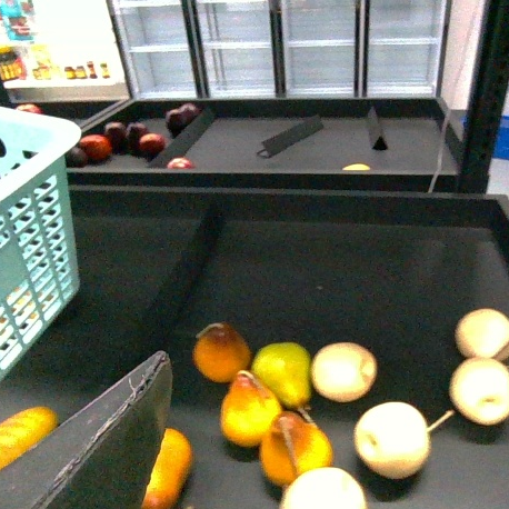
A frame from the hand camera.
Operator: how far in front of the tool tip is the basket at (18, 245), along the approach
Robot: 23.9 cm
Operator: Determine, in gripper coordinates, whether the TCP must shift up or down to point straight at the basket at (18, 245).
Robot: Down
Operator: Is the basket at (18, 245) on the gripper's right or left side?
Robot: Left
